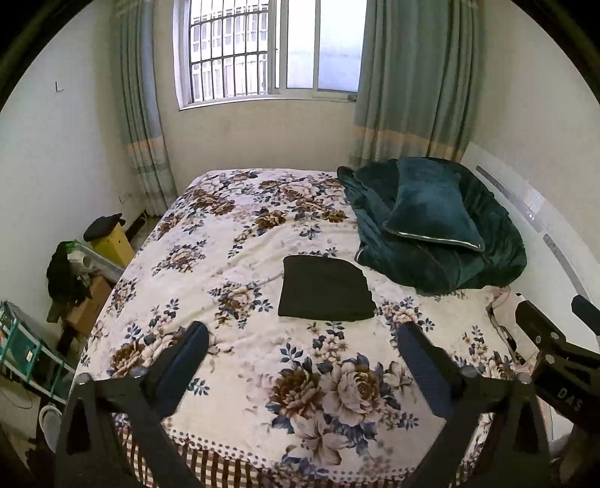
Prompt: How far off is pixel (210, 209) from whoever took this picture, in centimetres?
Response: ~106.8cm

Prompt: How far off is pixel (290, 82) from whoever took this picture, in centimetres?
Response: ~128.7cm

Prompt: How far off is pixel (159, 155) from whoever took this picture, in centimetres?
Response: ~142.3cm

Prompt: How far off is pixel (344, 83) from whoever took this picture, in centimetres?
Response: ~126.2cm

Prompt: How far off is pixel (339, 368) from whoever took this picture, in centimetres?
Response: ~56.7cm

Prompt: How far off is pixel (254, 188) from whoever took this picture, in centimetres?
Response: ~121.0cm

